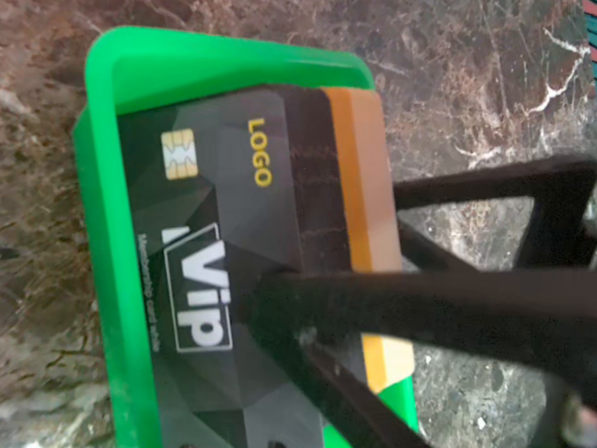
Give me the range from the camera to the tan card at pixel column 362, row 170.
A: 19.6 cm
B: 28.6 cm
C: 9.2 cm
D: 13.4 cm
D
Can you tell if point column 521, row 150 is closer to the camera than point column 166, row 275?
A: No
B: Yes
A
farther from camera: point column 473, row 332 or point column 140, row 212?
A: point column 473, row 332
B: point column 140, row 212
B
